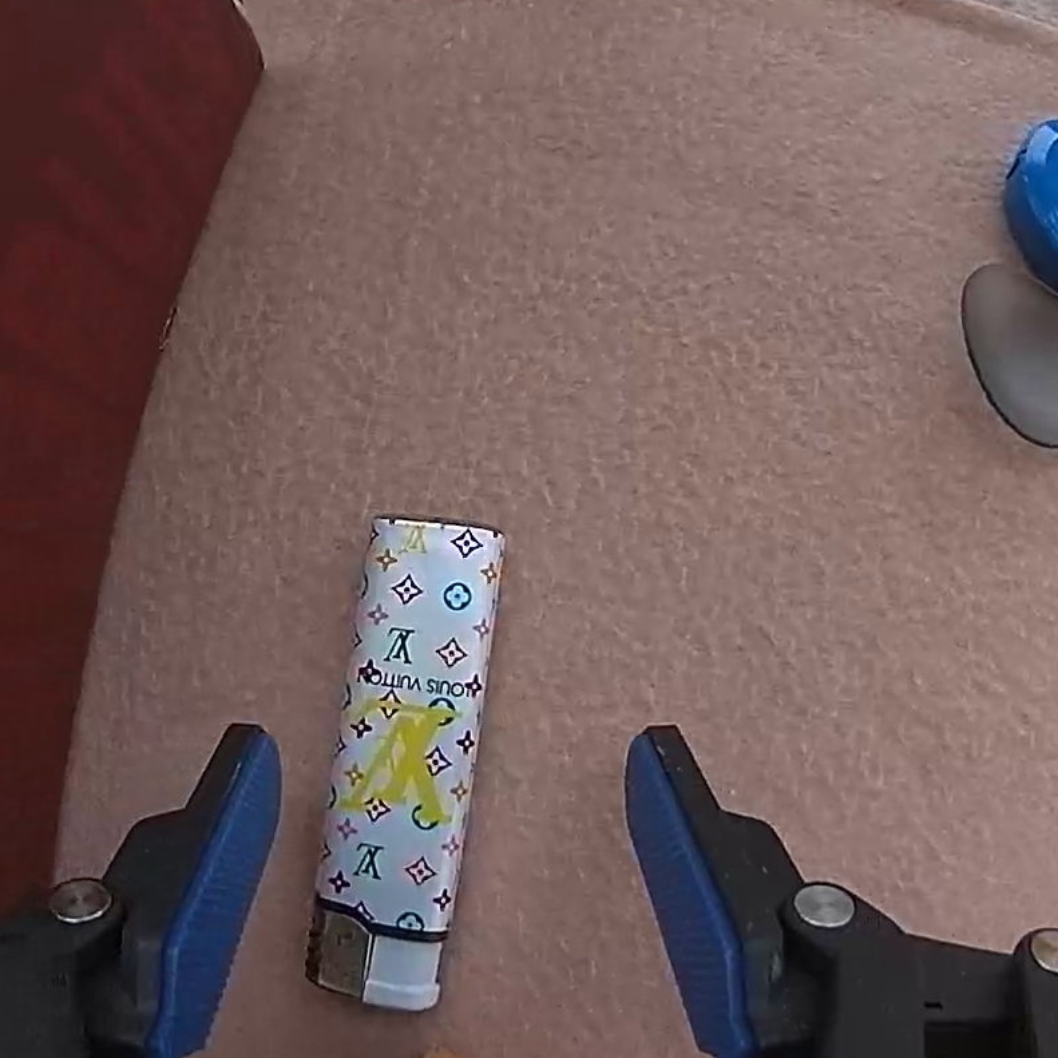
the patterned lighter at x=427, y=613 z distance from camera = 132 millimetres
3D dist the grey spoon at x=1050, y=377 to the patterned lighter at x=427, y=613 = 124 millimetres
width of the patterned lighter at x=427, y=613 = 22 millimetres
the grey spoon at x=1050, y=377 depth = 123 millimetres
